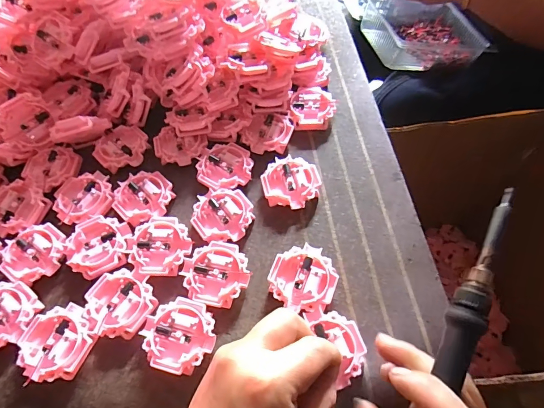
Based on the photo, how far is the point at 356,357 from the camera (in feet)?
0.87

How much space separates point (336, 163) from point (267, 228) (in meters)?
0.10

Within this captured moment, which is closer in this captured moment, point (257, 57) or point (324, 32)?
point (257, 57)

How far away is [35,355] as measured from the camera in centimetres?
27.5

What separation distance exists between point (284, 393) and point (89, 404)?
0.537 ft

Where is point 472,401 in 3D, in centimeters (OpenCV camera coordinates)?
(11.8, 11.6, 21.7)

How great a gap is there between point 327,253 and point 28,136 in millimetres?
308

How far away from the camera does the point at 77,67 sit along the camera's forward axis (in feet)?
1.27

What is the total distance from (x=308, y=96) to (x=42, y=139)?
0.900 ft

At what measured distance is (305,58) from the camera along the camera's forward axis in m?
0.41

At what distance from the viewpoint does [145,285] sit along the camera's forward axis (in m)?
0.30

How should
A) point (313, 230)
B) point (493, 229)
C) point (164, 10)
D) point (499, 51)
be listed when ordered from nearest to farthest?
1. point (493, 229)
2. point (313, 230)
3. point (164, 10)
4. point (499, 51)

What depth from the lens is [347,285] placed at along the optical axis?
0.997 feet

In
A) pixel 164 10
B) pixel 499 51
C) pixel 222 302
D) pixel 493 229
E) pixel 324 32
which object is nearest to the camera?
pixel 493 229

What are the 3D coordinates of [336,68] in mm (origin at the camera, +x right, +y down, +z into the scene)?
(76, -159, 437)

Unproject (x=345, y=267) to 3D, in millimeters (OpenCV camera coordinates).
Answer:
(62, 53, 311)

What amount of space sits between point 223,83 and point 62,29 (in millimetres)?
159

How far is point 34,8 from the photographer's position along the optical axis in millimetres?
372

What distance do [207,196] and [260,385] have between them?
184mm

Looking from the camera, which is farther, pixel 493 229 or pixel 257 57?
pixel 257 57

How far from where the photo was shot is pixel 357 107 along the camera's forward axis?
40.3cm

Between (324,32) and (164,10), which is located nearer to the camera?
(164,10)

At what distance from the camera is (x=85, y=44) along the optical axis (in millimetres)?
359
